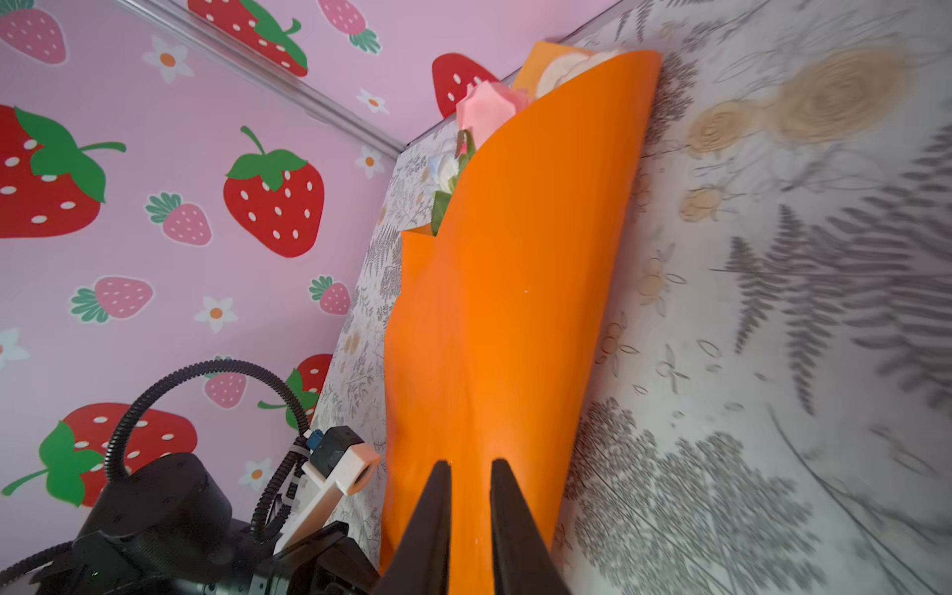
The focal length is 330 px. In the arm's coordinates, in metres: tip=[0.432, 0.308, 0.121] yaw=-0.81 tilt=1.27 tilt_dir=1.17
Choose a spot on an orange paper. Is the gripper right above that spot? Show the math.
Orange paper: pixel (500, 304)
Spot straight below the gripper: (651, 498)
Error right in the picture ~ -0.026 m
Error up in the picture ~ 0.086 m
Picture right, in the arm's axes = (cos(yaw), sin(yaw)) = (cos(-0.81), sin(-0.81)) = (0.689, -0.724)
Picture up, in the arm's axes = (-sin(yaw), cos(yaw)) = (0.724, 0.689)
Move = error right * picture right + error up * picture up = -0.026 * (0.689, -0.724) + 0.086 * (0.724, 0.689) = (0.044, 0.078) m
New position = tip + move = (0.432, 0.308) + (0.044, 0.078) = (0.476, 0.386) m
Length of the move = sqrt(0.044**2 + 0.078**2) = 0.090 m
Lined up (within 0.02 m)? 0.090 >= 0.02, so no
